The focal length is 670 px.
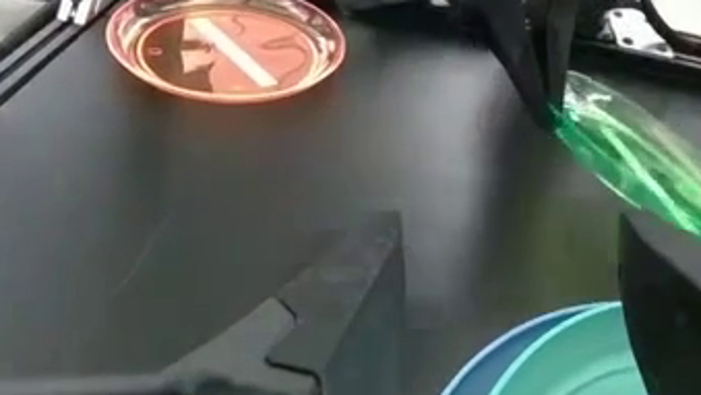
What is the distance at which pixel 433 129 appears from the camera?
1.408 ft

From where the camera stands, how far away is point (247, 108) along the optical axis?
421 millimetres

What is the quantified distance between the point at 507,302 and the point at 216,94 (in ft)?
0.704

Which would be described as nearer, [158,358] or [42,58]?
[158,358]

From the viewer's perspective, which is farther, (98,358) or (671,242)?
(98,358)

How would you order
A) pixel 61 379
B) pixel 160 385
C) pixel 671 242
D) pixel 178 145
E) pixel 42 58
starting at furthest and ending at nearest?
pixel 42 58
pixel 178 145
pixel 61 379
pixel 671 242
pixel 160 385

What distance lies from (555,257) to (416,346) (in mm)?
101

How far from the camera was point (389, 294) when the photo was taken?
0.095 metres

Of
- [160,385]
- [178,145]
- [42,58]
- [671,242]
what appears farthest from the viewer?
[42,58]

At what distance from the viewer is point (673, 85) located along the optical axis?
510mm

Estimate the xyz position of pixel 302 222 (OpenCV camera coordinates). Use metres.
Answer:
(-0.023, 0.012, 0.356)

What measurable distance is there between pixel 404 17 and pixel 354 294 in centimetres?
48.3

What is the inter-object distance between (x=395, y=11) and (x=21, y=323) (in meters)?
0.351

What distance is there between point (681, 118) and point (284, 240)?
0.321m

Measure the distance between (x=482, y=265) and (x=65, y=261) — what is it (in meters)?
0.197

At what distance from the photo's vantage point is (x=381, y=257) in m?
0.088

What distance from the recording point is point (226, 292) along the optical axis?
1.048 ft

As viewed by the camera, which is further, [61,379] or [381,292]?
[61,379]

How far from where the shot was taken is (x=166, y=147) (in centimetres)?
38.5

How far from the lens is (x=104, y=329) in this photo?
0.299 meters

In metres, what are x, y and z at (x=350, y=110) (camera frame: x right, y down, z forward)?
(0.001, -0.056, 0.434)

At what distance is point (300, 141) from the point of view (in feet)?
1.326

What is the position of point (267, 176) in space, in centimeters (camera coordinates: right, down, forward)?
(-4.4, -1.2, 37.8)
